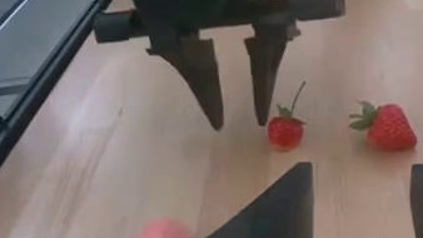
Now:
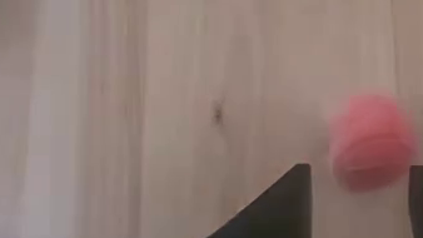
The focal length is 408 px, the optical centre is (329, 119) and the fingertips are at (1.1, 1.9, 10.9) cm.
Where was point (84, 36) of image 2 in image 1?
[42, 220]
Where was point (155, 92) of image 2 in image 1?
out of view
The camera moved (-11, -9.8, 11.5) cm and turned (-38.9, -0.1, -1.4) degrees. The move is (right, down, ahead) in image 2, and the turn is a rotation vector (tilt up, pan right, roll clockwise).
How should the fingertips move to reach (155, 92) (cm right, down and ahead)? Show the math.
In image 1: out of view, so can't triangulate
Depth by eye ≈ 15.4 cm
Right of the camera = (x - centre x) * depth / focal length = (155 - 329) * 15.4 / 408 = -6.6 cm
Down from the camera = (y - centre y) * depth / focal length = (92 - 119) * 15.4 / 408 = -1.0 cm
Offset = (right, down, depth) - fingertips = (-6.6, -1.0, 15.4) - (1.1, 1.9, 10.9) = (-7.7, -2.9, 4.5) cm
Between the fingers? no
